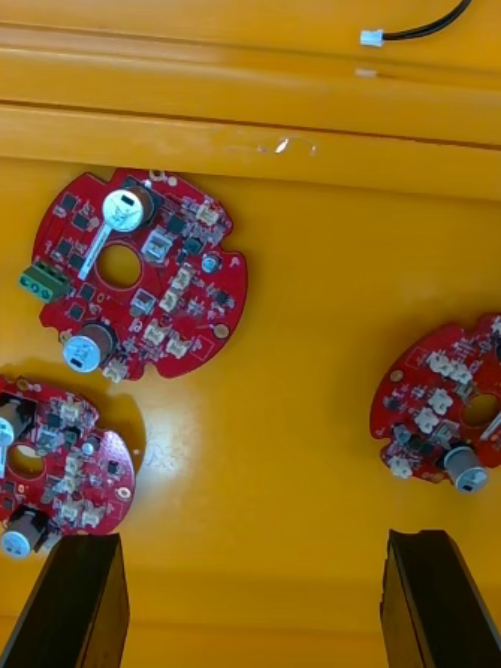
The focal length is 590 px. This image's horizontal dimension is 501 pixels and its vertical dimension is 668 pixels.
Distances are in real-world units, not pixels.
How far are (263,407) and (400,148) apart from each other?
150 millimetres

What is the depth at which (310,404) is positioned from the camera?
282 millimetres

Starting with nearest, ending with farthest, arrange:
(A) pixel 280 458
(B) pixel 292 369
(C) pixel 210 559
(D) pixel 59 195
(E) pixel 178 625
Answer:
(D) pixel 59 195
(B) pixel 292 369
(A) pixel 280 458
(C) pixel 210 559
(E) pixel 178 625

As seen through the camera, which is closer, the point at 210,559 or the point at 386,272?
the point at 386,272

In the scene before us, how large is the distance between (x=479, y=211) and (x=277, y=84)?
0.394ft

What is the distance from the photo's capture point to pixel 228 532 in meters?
0.319

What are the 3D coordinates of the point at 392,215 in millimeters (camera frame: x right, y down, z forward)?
(59, -49, 240)

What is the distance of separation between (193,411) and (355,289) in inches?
3.78

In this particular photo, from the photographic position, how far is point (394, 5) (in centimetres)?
20.4

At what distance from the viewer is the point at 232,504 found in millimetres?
310

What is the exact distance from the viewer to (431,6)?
204 millimetres

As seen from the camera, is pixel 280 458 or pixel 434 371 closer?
pixel 434 371

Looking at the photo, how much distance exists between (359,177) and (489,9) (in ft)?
0.326

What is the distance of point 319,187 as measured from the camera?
9.23 inches

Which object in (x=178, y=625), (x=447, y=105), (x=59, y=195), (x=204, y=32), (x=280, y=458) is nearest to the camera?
(x=447, y=105)

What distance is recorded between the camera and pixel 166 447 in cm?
29.3

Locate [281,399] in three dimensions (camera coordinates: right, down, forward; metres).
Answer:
(0.015, 0.030, 0.280)

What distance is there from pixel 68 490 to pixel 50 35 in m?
0.198

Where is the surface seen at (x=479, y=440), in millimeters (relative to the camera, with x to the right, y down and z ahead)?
(109, 50, 284)

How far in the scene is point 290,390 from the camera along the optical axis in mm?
278

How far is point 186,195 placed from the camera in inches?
8.97

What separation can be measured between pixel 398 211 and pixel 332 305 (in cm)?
5.0

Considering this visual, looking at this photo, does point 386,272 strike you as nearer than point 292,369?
Yes
